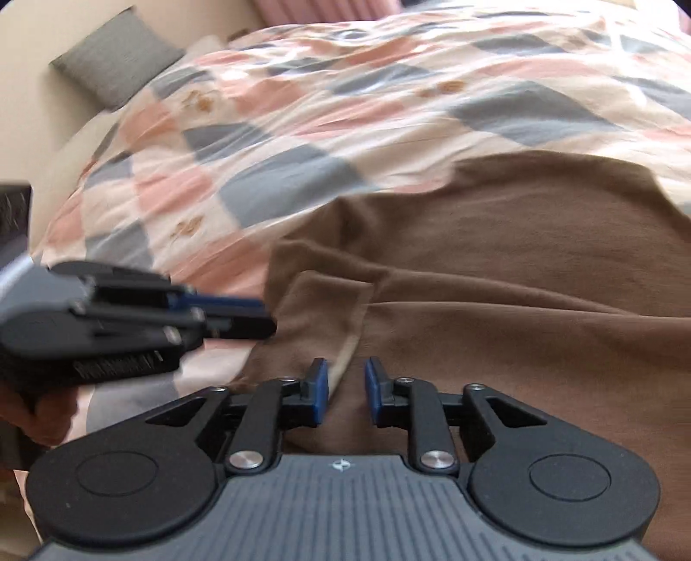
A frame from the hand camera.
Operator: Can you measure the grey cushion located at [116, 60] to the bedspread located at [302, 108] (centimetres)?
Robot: 95.7 centimetres
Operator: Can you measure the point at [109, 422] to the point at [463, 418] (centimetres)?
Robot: 28.8 centimetres
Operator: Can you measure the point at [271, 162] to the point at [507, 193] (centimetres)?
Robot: 26.8 centimetres
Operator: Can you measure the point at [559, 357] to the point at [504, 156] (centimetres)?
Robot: 16.5 centimetres
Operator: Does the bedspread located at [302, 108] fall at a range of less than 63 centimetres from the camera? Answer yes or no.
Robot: yes
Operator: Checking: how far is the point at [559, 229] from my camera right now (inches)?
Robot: 6.7 inches
